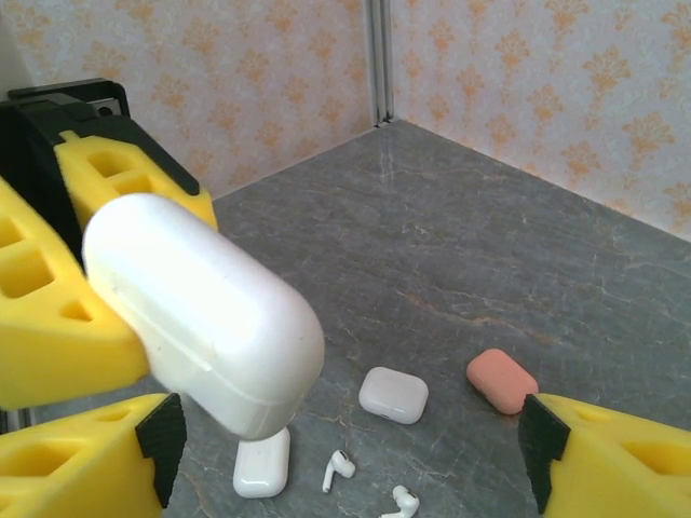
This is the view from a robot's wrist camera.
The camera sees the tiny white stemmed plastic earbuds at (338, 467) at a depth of thirty-four centimetres.
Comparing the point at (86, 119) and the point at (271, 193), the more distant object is the point at (271, 193).
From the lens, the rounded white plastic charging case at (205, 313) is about eight centimetres away.
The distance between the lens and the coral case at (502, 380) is thirty-seven centimetres.
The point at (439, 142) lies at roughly seventy-six centimetres from the camera.
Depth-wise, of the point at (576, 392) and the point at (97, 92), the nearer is the point at (97, 92).
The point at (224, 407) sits nine centimetres from the camera.
